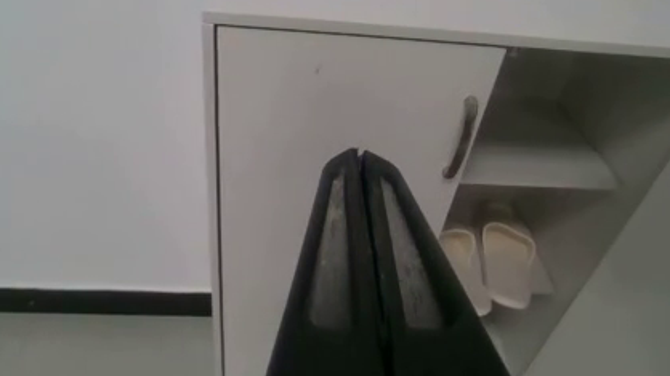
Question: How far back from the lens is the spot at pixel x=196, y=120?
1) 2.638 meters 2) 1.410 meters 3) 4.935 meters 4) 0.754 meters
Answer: 4

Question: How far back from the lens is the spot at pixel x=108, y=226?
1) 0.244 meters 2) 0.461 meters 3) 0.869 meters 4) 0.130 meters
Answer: 3

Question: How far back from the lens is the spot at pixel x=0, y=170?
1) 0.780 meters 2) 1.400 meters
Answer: 1

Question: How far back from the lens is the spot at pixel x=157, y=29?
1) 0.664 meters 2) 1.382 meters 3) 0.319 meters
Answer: 1

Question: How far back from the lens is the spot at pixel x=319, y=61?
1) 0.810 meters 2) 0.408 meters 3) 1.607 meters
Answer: 2

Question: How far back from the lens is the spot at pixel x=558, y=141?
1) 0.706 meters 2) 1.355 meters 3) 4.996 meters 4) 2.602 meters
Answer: 1

